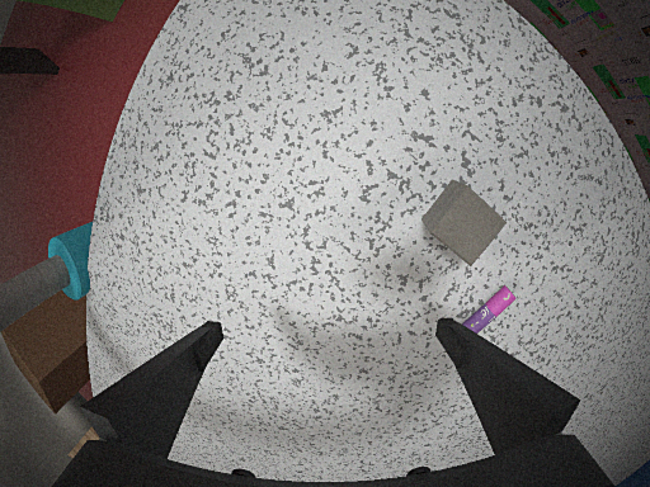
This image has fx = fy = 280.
Work out how far the point at (51, 389) is from the cube near (462, 221). Measure in centimeters. Roughly is fine. Format: JSON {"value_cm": 127}
Measure the straight-line distance from the battery near (490, 310) to the point at (112, 67). Measure in centimeters. Roughly is fine. Format: JSON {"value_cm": 166}
Guess how far the battery near (490, 310) is from the lens. Measure in centimeters. Roughly is fine. Format: JSON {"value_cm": 17}
I want to know how far the cube near (462, 221) is from the camera. Measure in centimeters. Roughly is fine. Format: JSON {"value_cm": 13}
If I'm looking through this camera, how far away is the point at (396, 278), in centimeters? Roughly is fine. Format: JSON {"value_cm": 19}
